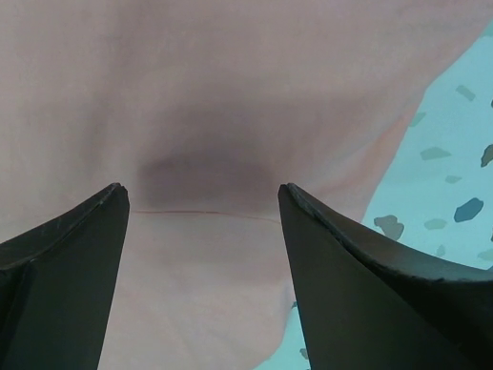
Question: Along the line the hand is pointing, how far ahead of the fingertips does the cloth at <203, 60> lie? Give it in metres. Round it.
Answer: 0.04

